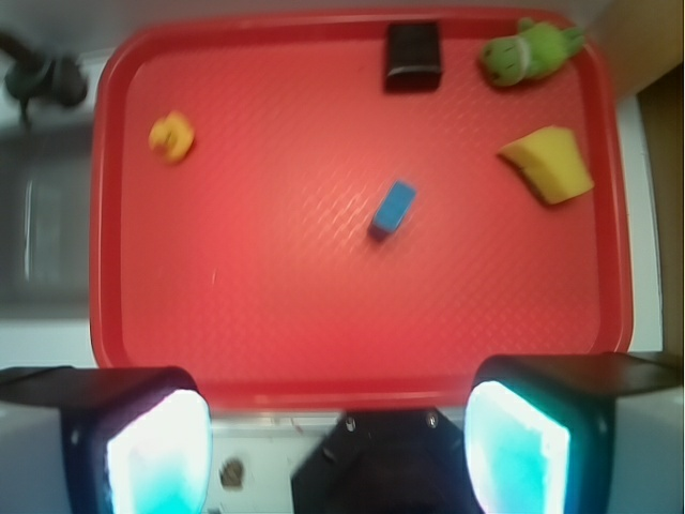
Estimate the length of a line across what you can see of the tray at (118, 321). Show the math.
True span ≈ 41.9 cm
Edges: (91, 219), (623, 200)
Span in the image = √((623 - 91)² + (219 - 200)²) = 532 px
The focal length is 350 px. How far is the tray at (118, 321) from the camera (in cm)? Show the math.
Depth = focal length × true span / span in the image = 350 × 41.9 / 532 = 27.6 cm
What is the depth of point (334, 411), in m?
0.261
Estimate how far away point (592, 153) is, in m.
0.266
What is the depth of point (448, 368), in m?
0.266
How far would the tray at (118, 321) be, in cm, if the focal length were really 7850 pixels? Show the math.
Depth = focal length × true span / span in the image = 7850 × 41.9 / 532 = 618.3 cm
